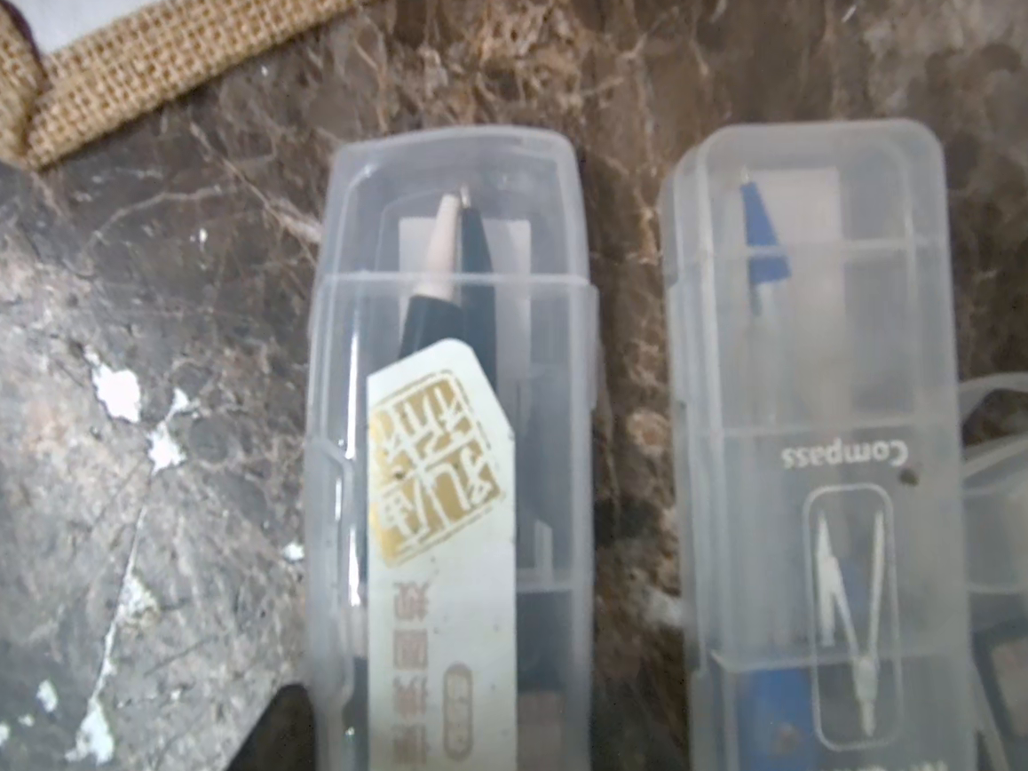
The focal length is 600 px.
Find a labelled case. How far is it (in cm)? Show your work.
Location: (806, 258)
Opposite edges: (679, 527), (960, 512)
Apparent size = √((960 - 679)² + (527 - 512)²) = 281 px
Physical size ≈ 4.4 cm
Distance = focal length × physical size / apparent size = 600 × 4.4 / 281 = 9.4 cm
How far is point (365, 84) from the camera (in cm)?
10.9
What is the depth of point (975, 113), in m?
0.12
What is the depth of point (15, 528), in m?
0.11
